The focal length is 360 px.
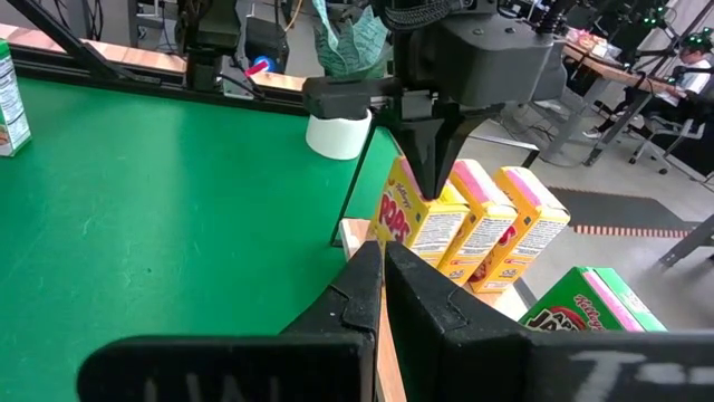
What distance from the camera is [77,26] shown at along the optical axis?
150.5 cm

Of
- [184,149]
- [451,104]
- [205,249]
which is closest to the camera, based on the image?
[451,104]

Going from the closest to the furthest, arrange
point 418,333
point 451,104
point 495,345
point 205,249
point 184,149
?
1. point 495,345
2. point 418,333
3. point 451,104
4. point 205,249
5. point 184,149

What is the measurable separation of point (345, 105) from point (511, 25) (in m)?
0.102

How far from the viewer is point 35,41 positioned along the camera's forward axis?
2.058ft

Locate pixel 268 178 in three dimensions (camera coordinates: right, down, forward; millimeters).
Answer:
(-124, -33, 525)

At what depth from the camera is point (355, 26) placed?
563 millimetres

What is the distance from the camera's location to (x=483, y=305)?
0.068m

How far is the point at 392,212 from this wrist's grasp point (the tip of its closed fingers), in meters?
0.242

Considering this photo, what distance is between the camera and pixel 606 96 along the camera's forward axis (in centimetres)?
360.6

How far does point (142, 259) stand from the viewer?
14.30 inches

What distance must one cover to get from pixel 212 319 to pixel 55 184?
0.821ft

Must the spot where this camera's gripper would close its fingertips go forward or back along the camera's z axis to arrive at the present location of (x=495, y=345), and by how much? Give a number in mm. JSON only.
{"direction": "back", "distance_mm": 67}

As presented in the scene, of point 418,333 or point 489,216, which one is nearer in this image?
point 418,333

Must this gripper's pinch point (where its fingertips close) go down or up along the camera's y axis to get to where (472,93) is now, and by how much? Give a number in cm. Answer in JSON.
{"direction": "up", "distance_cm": 7.6}

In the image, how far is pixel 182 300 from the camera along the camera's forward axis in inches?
13.43

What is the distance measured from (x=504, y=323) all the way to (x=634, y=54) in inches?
170.81

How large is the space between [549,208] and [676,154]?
488.2 centimetres

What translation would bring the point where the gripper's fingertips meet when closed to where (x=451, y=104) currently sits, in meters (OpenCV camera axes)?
(0.057, -0.086, 0.146)

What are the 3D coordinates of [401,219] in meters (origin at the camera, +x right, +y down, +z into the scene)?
(0.042, 0.017, 0.334)

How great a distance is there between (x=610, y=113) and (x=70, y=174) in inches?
170.28

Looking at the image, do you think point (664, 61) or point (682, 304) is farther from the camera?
point (664, 61)

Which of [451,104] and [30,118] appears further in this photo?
[30,118]

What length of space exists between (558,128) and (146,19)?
368.2cm

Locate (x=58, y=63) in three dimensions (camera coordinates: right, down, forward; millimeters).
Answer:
(-479, -223, 584)

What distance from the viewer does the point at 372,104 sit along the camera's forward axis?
24.4cm

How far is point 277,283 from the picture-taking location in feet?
1.274
